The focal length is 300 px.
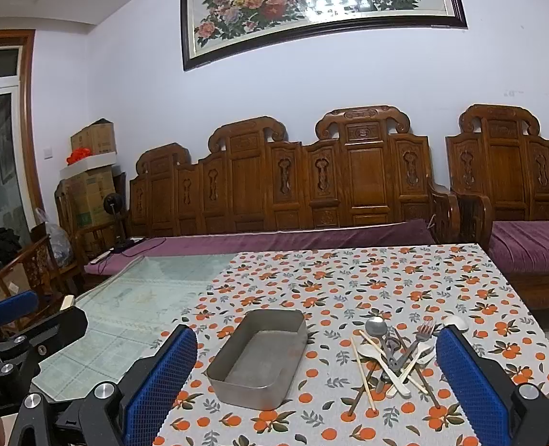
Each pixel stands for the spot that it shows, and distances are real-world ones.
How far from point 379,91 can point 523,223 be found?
3.476 feet

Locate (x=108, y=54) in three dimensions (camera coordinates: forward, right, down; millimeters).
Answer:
(2043, -1545, -1524)

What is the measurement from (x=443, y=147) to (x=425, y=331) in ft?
4.241

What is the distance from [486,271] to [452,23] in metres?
1.461

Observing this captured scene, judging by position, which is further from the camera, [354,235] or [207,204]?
[207,204]

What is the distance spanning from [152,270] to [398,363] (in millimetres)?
952

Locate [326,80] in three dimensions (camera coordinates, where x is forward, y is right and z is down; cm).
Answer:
(155.1, 27.1, -82.8)

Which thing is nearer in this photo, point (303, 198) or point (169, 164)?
point (303, 198)

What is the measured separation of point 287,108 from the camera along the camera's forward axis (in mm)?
1671

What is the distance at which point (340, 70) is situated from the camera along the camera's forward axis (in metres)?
1.507

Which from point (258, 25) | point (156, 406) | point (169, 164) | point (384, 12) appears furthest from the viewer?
point (169, 164)

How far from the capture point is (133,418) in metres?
0.064

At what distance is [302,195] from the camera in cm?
166.7

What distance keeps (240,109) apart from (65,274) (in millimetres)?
1636

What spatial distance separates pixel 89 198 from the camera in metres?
1.905

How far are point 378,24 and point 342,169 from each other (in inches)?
35.66

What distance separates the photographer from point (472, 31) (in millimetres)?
1149

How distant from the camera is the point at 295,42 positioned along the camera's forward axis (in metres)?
1.543

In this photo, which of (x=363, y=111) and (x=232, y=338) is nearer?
(x=232, y=338)

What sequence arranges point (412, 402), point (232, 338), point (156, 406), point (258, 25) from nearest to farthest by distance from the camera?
point (156, 406)
point (412, 402)
point (232, 338)
point (258, 25)

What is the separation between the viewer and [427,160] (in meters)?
1.402

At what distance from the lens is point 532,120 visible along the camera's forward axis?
3.663 feet

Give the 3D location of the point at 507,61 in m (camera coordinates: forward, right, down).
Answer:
(1.113, 1.281, -0.987)
